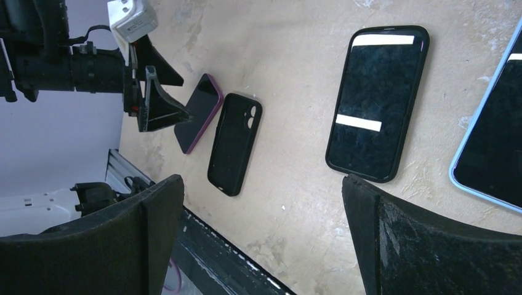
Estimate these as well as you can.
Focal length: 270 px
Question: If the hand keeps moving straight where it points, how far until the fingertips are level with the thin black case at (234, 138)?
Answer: Roughly 192 mm ahead of the tips.

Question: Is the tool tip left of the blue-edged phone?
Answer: yep

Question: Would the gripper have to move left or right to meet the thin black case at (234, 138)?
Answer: Left, I think.

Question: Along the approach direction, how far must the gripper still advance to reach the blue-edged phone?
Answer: That'd be 39 mm.

